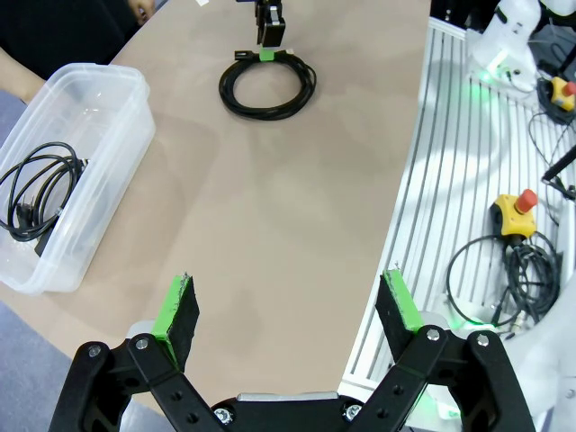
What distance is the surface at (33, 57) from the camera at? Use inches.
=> Approximately 18.4 in
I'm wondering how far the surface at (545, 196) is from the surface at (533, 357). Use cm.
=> Approximately 53.5 cm
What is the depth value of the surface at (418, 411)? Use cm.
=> Approximately 45.1 cm
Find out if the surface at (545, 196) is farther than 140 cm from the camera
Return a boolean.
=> False
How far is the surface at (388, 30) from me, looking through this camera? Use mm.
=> Approximately 567 mm
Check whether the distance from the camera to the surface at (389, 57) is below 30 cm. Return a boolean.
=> False
